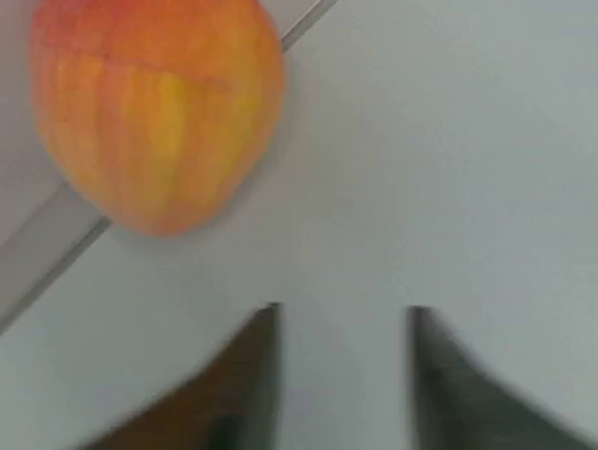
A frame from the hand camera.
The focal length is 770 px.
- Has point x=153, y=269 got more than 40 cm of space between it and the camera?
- no
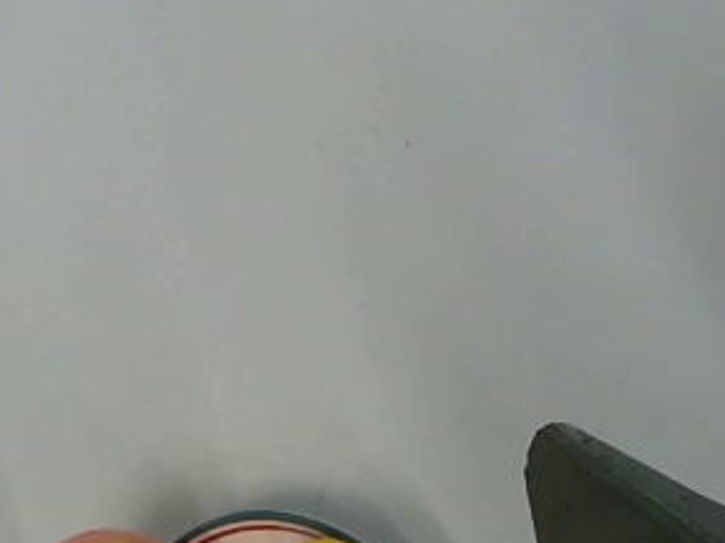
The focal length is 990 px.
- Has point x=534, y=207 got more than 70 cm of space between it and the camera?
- no
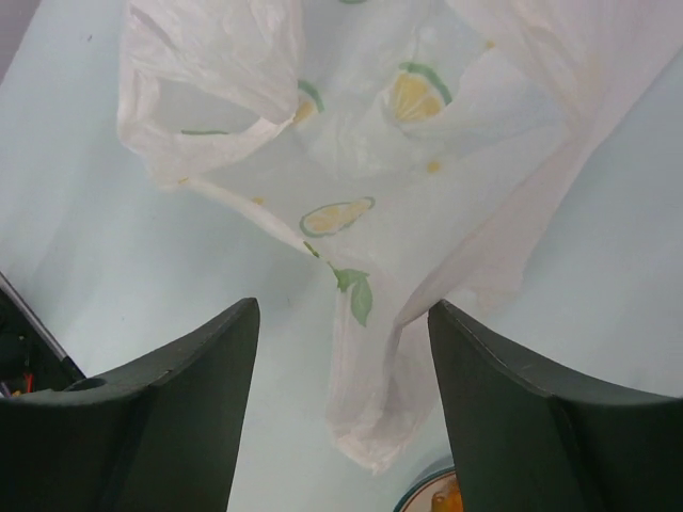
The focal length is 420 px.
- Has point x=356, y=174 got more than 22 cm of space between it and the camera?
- yes
